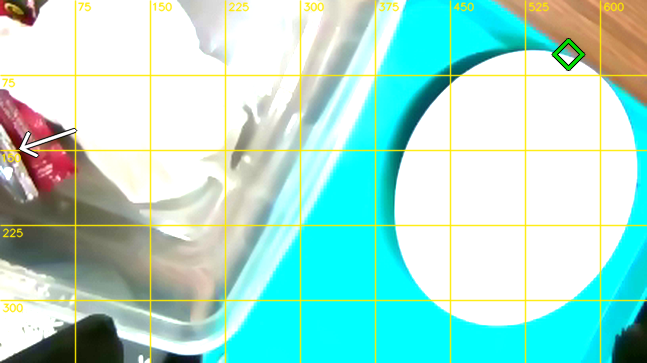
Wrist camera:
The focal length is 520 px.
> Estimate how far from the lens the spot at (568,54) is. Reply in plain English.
33.7 centimetres from the camera.
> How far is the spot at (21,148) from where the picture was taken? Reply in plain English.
I'd estimate 24.4 centimetres.
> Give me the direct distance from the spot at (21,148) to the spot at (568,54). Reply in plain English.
It comes to 32.7 centimetres.
